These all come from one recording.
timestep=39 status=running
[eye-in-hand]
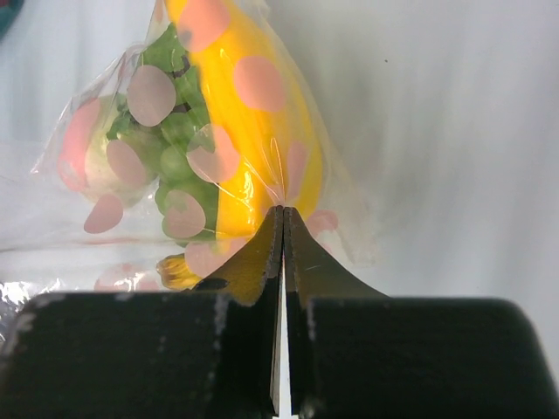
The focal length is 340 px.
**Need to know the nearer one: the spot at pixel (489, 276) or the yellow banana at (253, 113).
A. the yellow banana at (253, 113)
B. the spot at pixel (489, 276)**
A. the yellow banana at (253, 113)

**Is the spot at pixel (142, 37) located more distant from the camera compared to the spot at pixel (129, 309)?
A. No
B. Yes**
B. Yes

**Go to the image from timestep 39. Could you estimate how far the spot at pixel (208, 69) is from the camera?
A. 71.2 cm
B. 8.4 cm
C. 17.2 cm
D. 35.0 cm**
C. 17.2 cm

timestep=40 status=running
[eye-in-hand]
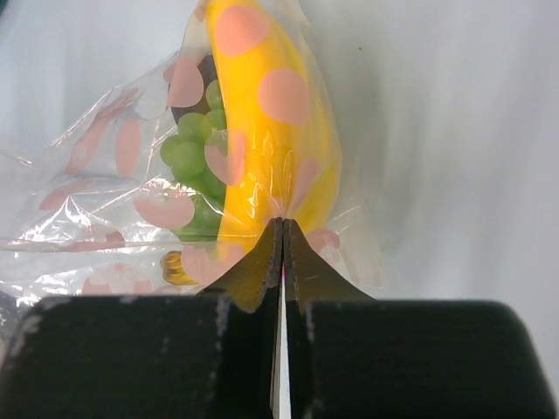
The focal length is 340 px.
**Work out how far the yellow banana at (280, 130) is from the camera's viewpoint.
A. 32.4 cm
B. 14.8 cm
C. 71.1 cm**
B. 14.8 cm

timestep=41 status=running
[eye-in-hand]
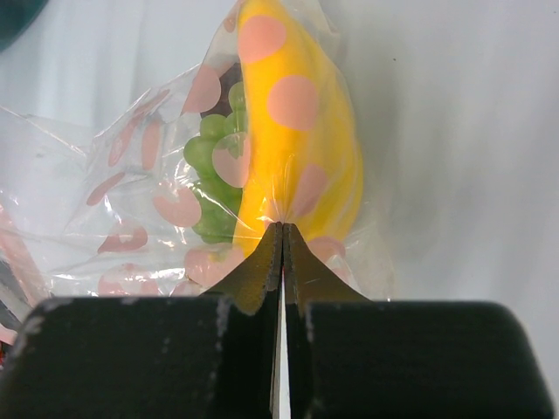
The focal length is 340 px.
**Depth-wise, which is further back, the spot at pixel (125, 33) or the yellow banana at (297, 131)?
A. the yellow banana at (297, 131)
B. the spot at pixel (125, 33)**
B. the spot at pixel (125, 33)

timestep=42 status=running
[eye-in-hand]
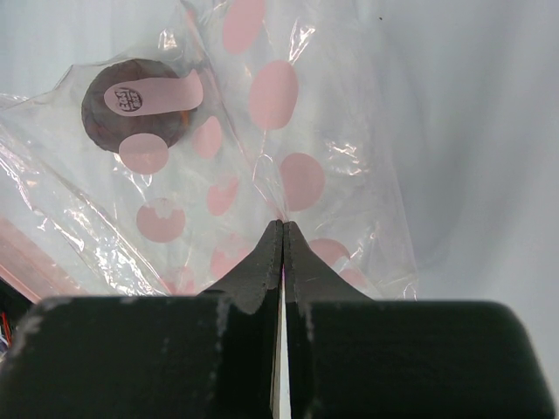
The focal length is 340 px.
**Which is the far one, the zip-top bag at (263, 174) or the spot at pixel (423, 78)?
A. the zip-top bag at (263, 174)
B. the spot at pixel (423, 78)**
A. the zip-top bag at (263, 174)

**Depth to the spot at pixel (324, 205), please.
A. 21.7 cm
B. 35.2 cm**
A. 21.7 cm

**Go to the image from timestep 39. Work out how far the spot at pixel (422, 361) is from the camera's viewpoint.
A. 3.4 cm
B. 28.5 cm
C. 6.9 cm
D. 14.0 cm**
A. 3.4 cm

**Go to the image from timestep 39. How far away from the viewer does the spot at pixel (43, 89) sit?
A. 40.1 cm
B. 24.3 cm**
A. 40.1 cm

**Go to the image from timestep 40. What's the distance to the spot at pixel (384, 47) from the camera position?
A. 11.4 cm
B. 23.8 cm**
B. 23.8 cm

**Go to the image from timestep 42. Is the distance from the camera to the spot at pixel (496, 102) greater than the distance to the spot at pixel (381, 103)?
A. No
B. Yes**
A. No

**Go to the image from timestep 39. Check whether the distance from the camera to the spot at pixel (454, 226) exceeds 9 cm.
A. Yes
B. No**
A. Yes

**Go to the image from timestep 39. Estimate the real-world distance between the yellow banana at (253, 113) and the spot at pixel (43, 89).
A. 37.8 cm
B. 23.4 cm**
A. 37.8 cm

